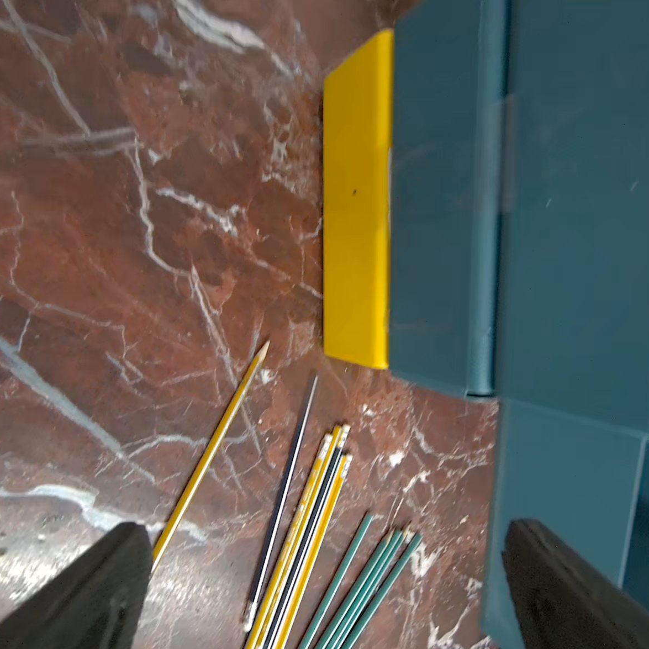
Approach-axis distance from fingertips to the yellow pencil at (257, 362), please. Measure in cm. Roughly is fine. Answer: That'd be 17 centimeters.
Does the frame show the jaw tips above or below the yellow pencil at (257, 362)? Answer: The jaw tips appear below the yellow pencil at (257, 362) in the frame.
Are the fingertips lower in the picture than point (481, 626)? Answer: No.
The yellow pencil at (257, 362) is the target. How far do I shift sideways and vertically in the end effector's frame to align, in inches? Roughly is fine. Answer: It's 2 inches to the left and 2 inches down.
